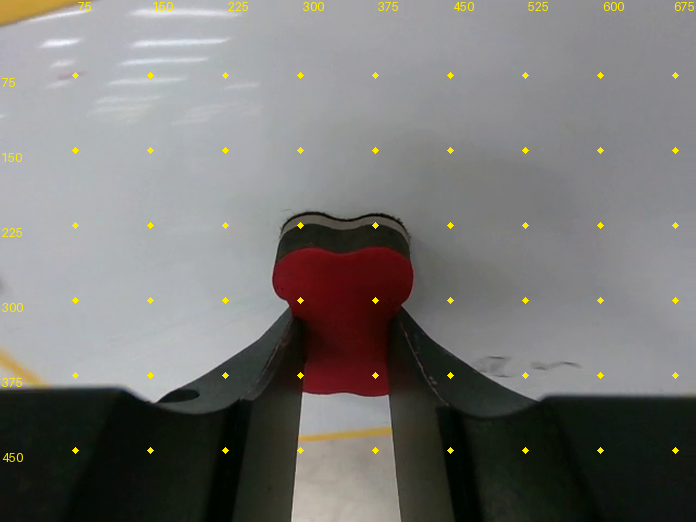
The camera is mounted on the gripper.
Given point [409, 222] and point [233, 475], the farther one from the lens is point [409, 222].
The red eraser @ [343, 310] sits thirteen centimetres from the camera.
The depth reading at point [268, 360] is nine centimetres.
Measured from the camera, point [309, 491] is twenty-three centimetres away.
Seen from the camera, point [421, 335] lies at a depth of eleven centimetres.
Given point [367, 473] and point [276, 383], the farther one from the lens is point [367, 473].
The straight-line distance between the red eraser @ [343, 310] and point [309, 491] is fifteen centimetres.
